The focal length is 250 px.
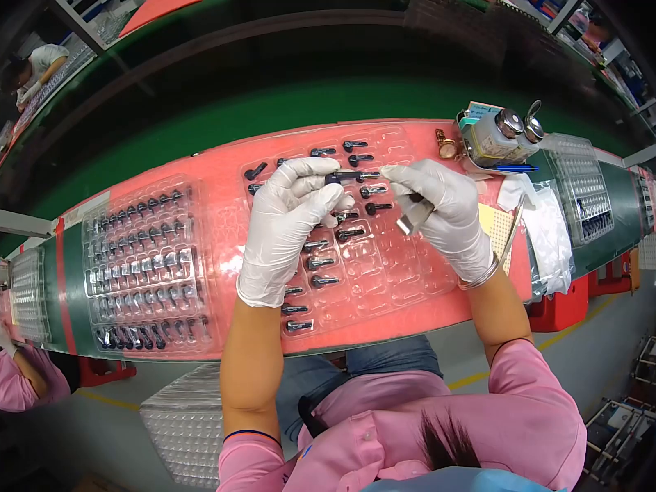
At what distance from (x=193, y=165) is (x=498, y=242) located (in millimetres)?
512

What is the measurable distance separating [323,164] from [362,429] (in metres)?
0.295

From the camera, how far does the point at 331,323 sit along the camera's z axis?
0.331m

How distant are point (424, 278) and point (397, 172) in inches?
6.74

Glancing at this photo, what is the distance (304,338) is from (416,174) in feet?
0.827

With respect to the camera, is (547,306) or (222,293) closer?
(222,293)

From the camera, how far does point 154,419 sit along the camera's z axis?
377 mm

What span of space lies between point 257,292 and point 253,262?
3.1 centimetres

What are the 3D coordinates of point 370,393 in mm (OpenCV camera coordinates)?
(79, 259, 390)

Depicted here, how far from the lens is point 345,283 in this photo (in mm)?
324

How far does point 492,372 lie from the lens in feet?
0.877

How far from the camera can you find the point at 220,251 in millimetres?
341

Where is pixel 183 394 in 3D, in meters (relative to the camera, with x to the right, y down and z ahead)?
(-0.355, 0.364, 0.471)

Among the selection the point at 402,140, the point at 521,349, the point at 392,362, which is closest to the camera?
the point at 521,349

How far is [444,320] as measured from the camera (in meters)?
0.340

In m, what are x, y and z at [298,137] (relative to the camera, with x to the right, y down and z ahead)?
(-0.043, -0.164, 0.359)

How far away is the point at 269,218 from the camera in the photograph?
0.229m

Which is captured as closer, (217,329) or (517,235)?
(217,329)

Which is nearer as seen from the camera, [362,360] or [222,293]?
[222,293]

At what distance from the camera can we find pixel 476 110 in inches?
12.12

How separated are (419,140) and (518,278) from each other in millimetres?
287

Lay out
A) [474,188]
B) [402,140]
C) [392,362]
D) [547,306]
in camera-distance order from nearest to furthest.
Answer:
1. [474,188]
2. [402,140]
3. [392,362]
4. [547,306]

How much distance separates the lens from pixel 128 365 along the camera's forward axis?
998 millimetres
